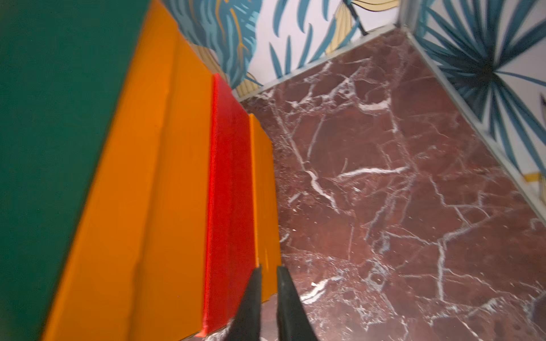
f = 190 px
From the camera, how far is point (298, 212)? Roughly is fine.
about 43 centimetres
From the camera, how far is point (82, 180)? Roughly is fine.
about 12 centimetres
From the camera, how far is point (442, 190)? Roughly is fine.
about 34 centimetres
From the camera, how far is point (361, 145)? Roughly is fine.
about 43 centimetres
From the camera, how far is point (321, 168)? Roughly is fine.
about 44 centimetres
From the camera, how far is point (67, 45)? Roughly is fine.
about 13 centimetres
